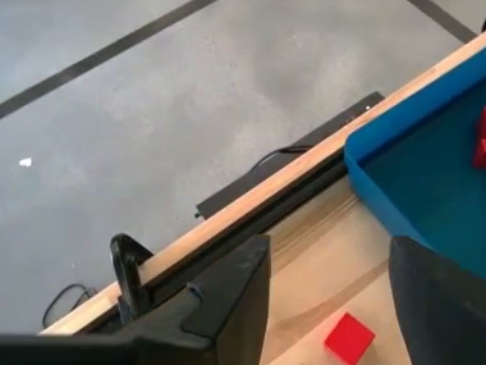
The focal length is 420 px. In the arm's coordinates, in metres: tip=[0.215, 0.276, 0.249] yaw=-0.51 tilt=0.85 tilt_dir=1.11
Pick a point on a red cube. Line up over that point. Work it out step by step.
Red cube: pixel (349, 337)
Where the gripper would land: (333, 359)
Gap right in the image ≈ 0.012 m
Gap up in the image ≈ 0.014 m
Image right, in the arm's axes = (cos(yaw), sin(yaw)) = (cos(-0.51), sin(-0.51)) = (0.873, -0.488)
Image up, in the arm's axes = (-sin(yaw), cos(yaw)) = (0.488, 0.873)
Move = gap right × image right + gap up × image up = 0.012 × (0.873, -0.488) + 0.014 × (0.488, 0.873) = (0.017, 0.006) m
New position = tip + move = (0.215, 0.276) + (0.017, 0.006) = (0.232, 0.282) m
Distance to move = √(0.017² + 0.006²) = 0.018 m
Lined up to begin with (within 0.02 m)? 0.018 < 0.02, so yes
